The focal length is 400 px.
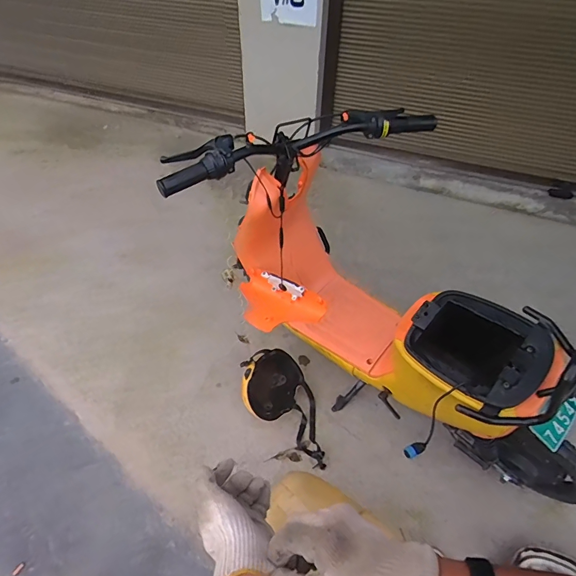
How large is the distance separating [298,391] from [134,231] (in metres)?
1.290

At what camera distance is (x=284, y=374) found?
150.3 centimetres

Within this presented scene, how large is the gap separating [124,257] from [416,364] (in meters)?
1.555

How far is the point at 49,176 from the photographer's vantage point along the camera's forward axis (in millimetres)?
2226

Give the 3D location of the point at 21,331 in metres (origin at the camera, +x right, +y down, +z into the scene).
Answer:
(-1.119, 0.186, 1.657)

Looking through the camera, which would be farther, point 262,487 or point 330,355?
point 330,355

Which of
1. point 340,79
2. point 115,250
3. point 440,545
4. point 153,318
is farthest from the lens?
point 340,79

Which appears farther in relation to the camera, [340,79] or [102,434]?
[340,79]

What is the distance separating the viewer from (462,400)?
3.105ft

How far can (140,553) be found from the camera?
3.819 ft

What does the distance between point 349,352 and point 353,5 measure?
6.529 ft

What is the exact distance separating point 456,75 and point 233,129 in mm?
1356

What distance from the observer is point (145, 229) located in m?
2.196

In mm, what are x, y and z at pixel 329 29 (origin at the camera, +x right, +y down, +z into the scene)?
(207, -1288, 2065)

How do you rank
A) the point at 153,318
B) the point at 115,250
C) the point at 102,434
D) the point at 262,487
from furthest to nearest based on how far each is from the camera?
the point at 115,250
the point at 153,318
the point at 102,434
the point at 262,487

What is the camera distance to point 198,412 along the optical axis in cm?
148.6

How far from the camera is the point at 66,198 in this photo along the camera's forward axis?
85.84 inches

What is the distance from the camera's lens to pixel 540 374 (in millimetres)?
955

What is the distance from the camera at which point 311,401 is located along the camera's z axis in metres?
1.494

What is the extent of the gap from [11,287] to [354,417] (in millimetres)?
1609

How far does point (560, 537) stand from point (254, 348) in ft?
3.915

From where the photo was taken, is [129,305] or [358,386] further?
[129,305]

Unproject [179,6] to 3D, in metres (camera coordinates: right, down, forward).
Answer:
(-0.596, -1.538, 2.246)
